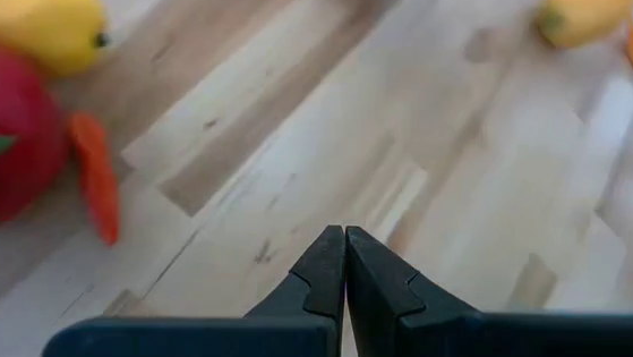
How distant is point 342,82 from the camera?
21.6cm

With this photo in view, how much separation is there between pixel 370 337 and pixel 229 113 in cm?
14.1

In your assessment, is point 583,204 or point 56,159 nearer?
point 56,159

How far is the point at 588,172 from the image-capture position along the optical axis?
11.40 inches

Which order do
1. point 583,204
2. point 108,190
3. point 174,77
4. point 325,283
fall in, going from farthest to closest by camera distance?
point 583,204
point 174,77
point 108,190
point 325,283

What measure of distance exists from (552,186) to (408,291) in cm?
25.9

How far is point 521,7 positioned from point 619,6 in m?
0.06

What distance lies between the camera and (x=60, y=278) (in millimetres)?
147

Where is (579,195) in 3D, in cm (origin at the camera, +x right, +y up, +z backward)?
(20.2, -1.3, -28.0)

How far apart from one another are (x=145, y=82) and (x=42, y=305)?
10.5 cm

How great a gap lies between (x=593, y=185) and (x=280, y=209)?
0.26 m

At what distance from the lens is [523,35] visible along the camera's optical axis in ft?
0.95

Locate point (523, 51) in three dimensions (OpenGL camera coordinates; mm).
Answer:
(161, 99, -285)

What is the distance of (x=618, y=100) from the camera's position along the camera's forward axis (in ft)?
1.06

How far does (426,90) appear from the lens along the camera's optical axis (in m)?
0.24

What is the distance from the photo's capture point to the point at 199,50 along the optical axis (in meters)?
0.19

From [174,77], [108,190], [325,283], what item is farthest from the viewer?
[174,77]

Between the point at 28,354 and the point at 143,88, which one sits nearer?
the point at 28,354

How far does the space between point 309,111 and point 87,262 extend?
0.13 m

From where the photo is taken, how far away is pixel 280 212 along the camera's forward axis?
18.8 centimetres

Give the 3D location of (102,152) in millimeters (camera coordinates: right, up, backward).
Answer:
(-92, 11, -156)

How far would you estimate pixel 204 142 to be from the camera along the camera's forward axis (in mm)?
179

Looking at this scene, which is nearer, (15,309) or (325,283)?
(325,283)
